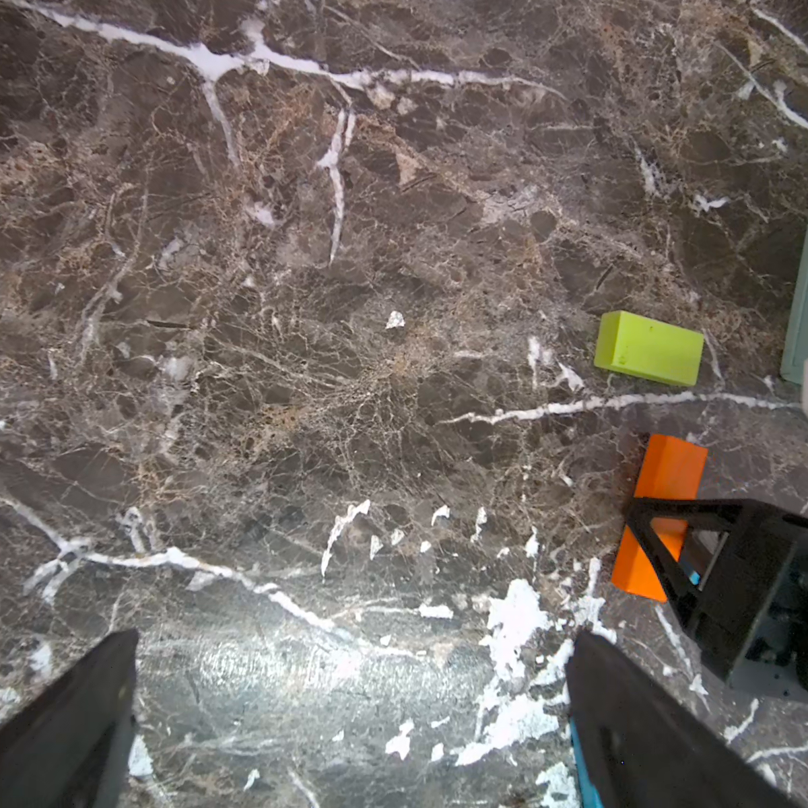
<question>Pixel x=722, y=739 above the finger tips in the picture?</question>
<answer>no</answer>
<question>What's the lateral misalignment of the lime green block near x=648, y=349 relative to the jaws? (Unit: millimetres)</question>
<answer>169 millimetres to the right</answer>
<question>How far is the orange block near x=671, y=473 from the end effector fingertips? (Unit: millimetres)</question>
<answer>252 millimetres</answer>
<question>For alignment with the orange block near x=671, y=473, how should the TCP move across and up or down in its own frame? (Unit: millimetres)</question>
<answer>186 millimetres to the right, 65 millimetres down</answer>
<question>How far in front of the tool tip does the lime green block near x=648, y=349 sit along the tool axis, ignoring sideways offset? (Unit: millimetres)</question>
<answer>183 millimetres</answer>
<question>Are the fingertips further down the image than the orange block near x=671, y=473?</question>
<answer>yes</answer>
